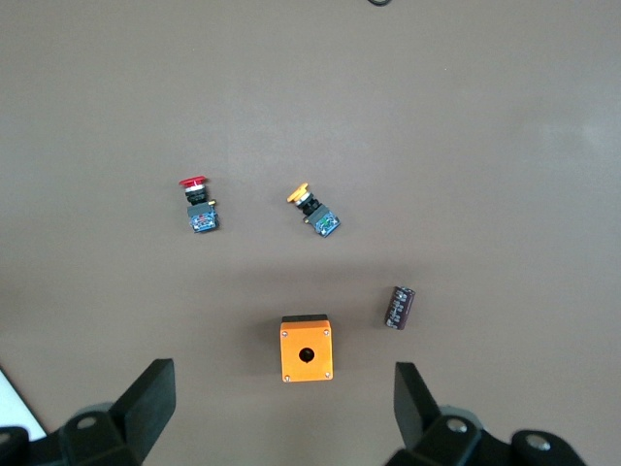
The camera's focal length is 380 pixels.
(1) Quick one: lateral offset from the jaws to the orange box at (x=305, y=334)?
Solution: 0.3 centimetres to the right
(2) Where along the depth axis is the orange box, counting from the camera?
Solution: 53.1 centimetres
